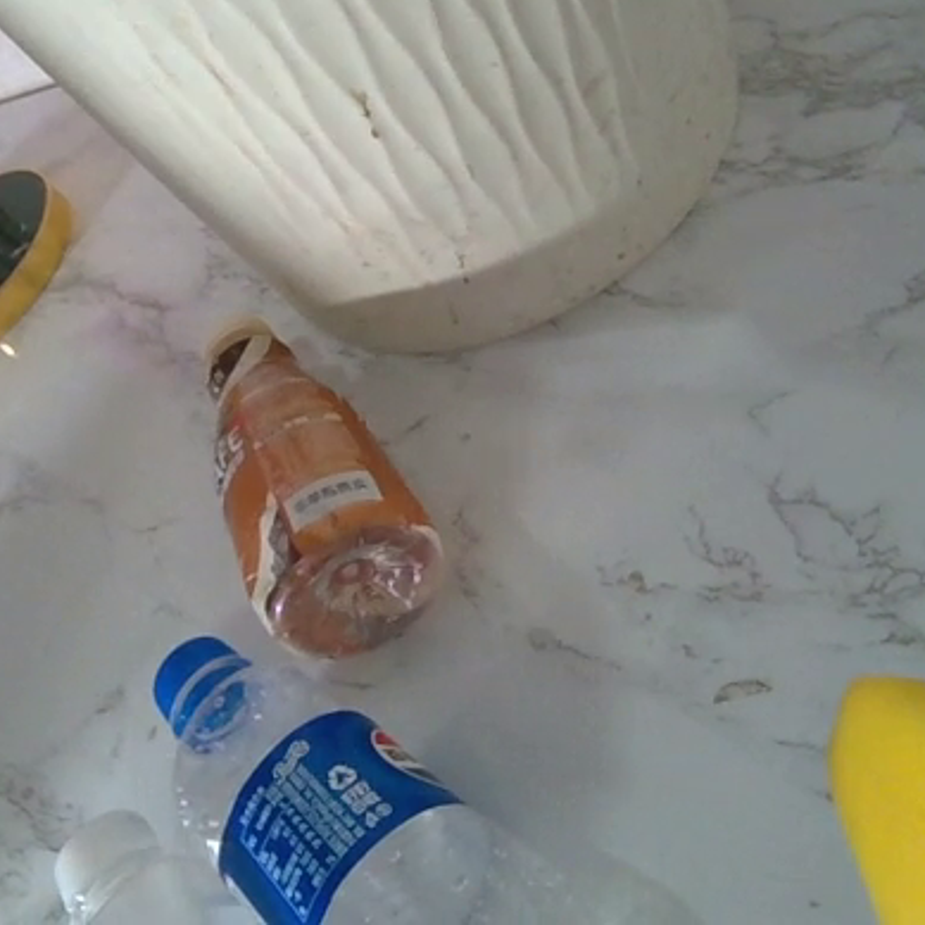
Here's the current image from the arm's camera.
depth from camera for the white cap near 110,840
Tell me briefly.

It's roughly 267 millimetres from the lens.

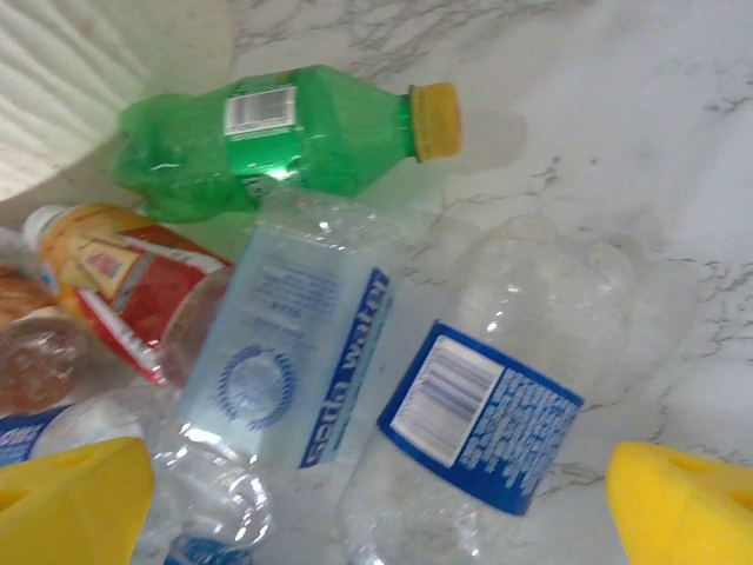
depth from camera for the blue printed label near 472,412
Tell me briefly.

It's roughly 136 millimetres from the lens.

